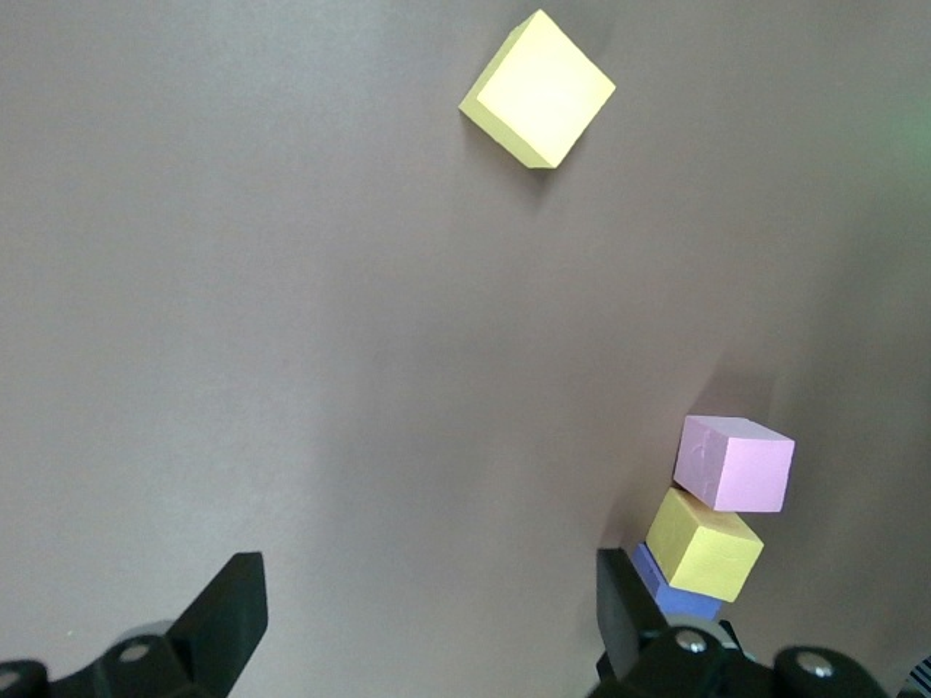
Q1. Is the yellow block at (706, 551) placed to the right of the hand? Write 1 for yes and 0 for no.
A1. 1

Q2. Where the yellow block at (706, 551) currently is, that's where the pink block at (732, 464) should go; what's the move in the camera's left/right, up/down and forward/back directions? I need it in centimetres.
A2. left by 1.1, down by 7.4, forward by 2.2

